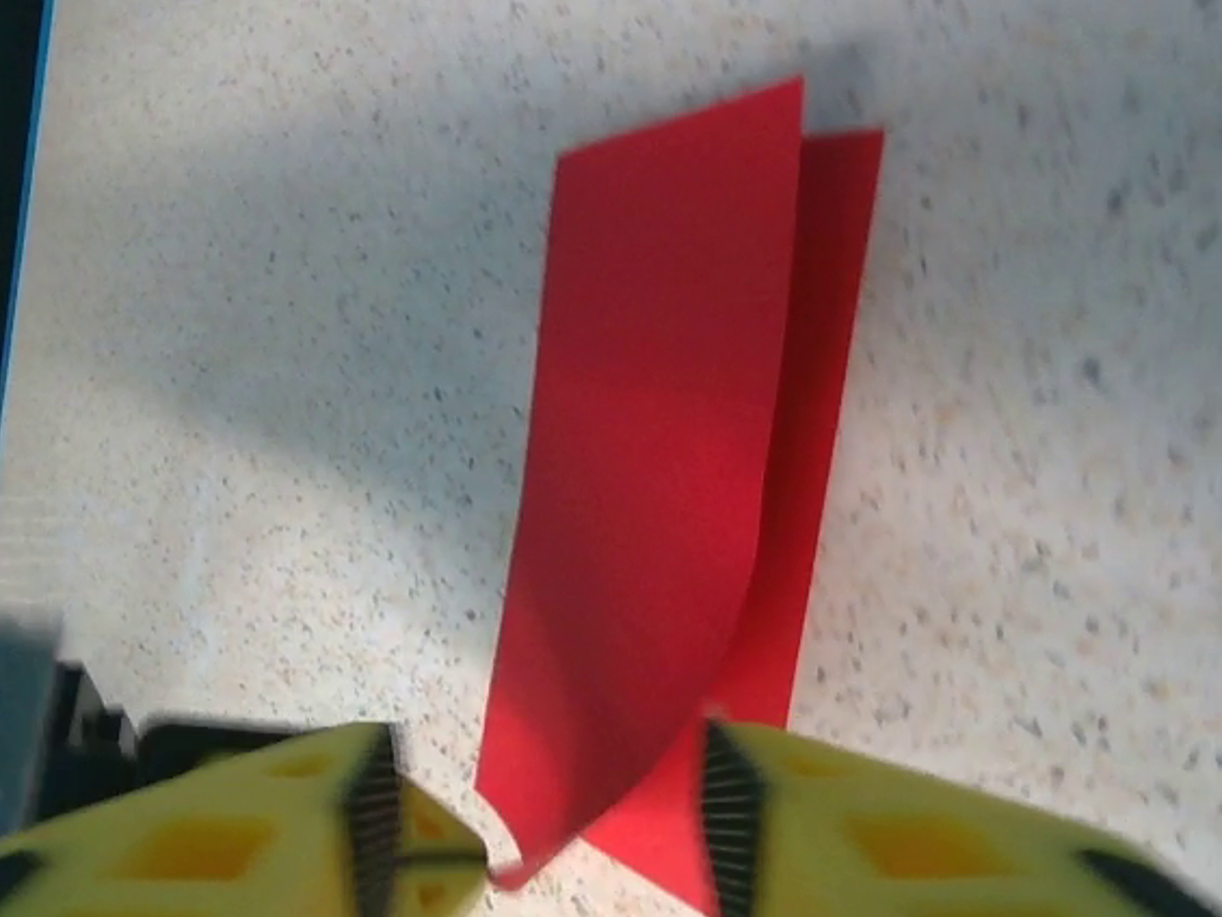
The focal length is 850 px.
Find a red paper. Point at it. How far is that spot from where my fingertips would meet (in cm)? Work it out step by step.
Where the fingertips would meet: pixel (552, 764), depth ~ 9.3 cm
Red paper: pixel (682, 440), depth ~ 21.7 cm
Ahead = object depth - fingertip depth = 21.7 - 9.3 = 12.4 cm
Right of the fingertips ~ 3.5 cm
Down from the fingertips ~ -3.7 cm
Total distance = sqrt(ahead**2 + right**2 + down**2) = sqrt(12.4**2 + 3.5**2 + (-3.7)**2) = 13.4 cm
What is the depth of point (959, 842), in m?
0.067
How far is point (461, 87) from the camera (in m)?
0.289
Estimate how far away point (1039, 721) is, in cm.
15.9
